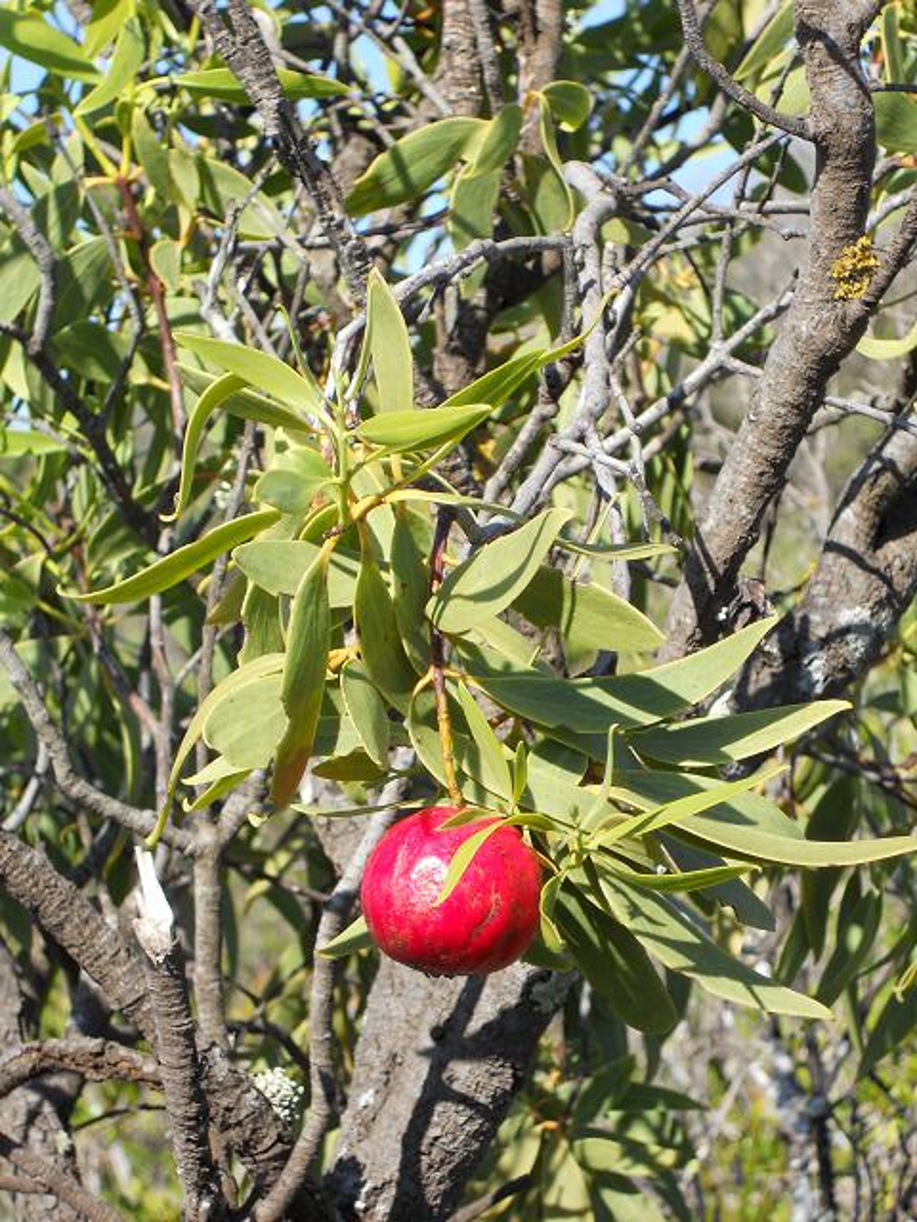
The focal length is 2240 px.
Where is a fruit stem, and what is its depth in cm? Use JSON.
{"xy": [438, 657], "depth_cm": 35.5}
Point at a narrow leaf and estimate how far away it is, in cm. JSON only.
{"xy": [302, 678], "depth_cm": 32.7}
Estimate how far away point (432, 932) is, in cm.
34.2
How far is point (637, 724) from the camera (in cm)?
35.2
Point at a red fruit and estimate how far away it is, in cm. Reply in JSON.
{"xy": [469, 907], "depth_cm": 33.8}
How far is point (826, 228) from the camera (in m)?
0.436
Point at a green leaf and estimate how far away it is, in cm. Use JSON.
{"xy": [618, 690], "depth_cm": 35.5}
